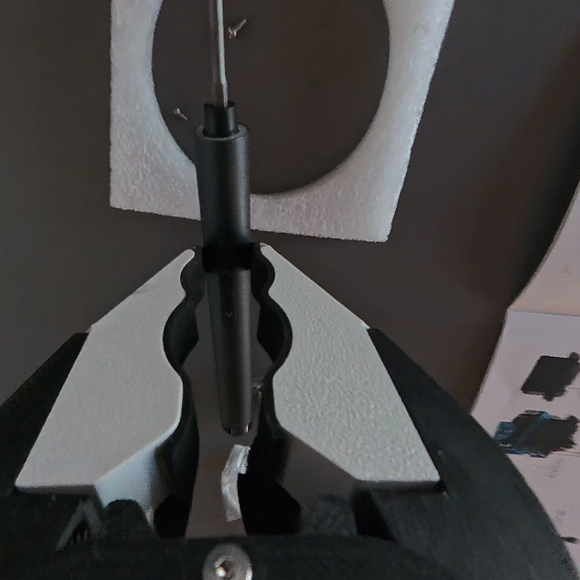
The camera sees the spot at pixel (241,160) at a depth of 12 cm.
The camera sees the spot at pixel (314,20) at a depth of 15 cm.
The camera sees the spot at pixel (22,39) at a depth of 14 cm.
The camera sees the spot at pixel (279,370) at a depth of 9 cm.
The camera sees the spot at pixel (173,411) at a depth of 7 cm.
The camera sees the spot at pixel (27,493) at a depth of 6 cm.
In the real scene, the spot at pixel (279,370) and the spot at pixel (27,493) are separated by 5 cm, point to point.
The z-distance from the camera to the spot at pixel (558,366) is 23 cm.
